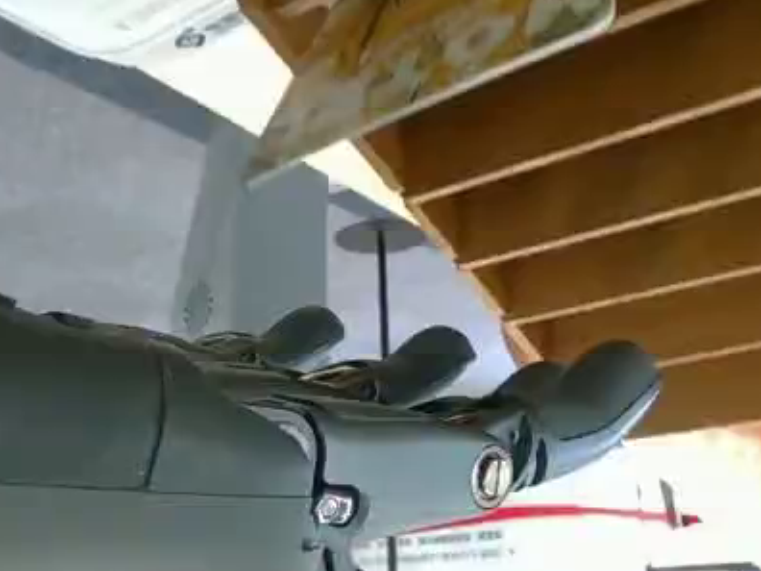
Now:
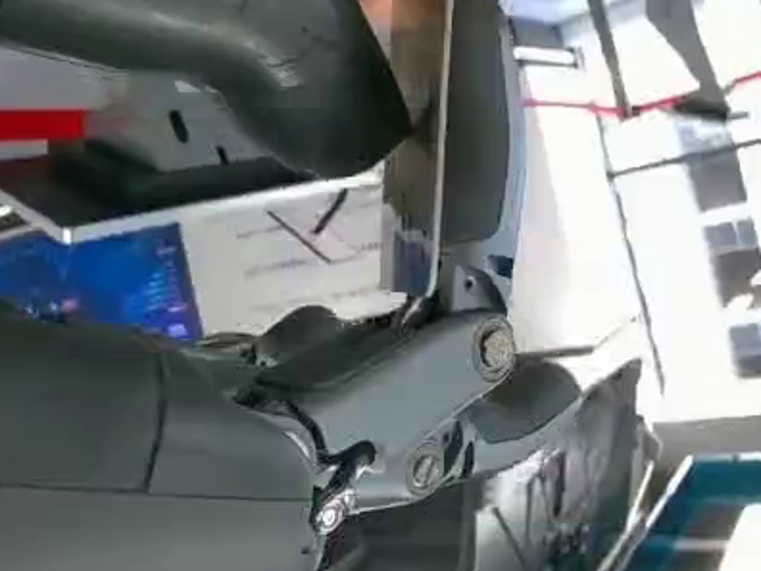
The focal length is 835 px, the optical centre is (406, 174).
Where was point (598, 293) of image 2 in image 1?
out of view
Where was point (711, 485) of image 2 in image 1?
out of view
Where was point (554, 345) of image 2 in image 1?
out of view
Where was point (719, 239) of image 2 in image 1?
out of view
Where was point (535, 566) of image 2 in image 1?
out of view
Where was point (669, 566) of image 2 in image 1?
out of view
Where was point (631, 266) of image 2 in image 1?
out of view
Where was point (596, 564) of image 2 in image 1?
out of view
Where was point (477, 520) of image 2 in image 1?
out of view
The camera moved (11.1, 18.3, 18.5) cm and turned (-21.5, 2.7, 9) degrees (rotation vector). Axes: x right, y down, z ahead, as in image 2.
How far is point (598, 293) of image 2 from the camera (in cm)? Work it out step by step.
Same point in image 1: out of view, so can't triangulate
Estimated depth ≈ 563.0 cm
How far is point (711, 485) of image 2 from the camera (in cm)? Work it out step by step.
Same point in image 1: out of view, so can't triangulate
Estimated depth ≈ 406.8 cm
